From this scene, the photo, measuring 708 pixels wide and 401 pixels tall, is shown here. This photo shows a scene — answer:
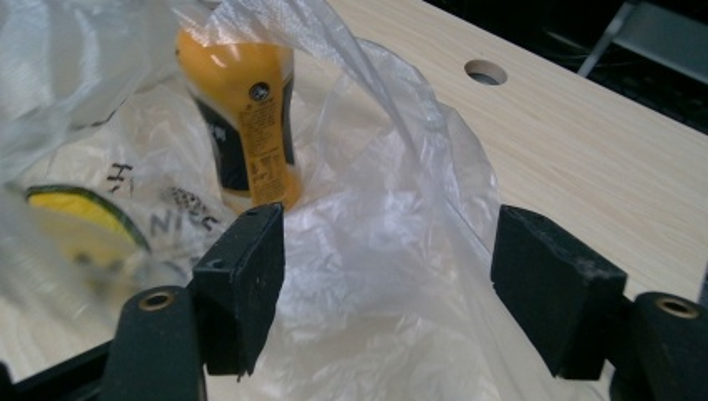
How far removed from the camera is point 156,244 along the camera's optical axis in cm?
23.0

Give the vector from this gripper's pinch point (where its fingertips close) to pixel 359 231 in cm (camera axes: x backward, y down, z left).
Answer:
(-14.1, 1.5, 0.4)

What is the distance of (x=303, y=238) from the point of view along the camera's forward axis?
0.252 metres

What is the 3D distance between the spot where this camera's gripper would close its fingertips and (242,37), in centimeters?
11.6

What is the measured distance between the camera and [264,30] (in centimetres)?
17.1

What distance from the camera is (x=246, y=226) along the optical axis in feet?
0.283

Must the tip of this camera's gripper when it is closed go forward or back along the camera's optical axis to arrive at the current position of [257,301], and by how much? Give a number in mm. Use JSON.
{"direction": "back", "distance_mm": 34}

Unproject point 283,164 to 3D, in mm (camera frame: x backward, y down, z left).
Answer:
(-235, -23, 45)

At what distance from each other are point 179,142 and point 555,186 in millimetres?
317

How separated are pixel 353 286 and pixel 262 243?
15.7 cm

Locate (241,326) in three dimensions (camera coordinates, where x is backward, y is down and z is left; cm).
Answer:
(-6.9, 2.4, 2.1)

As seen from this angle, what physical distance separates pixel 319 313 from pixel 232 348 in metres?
0.155

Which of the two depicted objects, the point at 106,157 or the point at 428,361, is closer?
the point at 428,361

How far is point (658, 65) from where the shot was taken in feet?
4.534

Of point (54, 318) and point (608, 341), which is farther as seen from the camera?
point (54, 318)

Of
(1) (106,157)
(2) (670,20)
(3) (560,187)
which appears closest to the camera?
(1) (106,157)

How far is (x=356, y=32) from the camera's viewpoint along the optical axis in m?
0.438

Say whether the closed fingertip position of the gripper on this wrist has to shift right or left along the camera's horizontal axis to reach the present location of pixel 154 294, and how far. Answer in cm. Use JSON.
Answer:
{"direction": "left", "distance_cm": 4.5}

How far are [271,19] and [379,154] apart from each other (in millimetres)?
144

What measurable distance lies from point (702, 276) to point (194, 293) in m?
0.358

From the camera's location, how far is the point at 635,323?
0.204ft

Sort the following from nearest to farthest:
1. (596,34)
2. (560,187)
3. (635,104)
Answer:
(560,187)
(635,104)
(596,34)

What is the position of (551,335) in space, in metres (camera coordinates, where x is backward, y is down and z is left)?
(-0.076, 0.028, -0.042)

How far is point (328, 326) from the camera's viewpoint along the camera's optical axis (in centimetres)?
21.6

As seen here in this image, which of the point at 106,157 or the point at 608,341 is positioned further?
the point at 106,157

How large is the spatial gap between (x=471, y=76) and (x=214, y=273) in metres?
0.428

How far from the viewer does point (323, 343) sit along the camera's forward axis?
8.33 inches
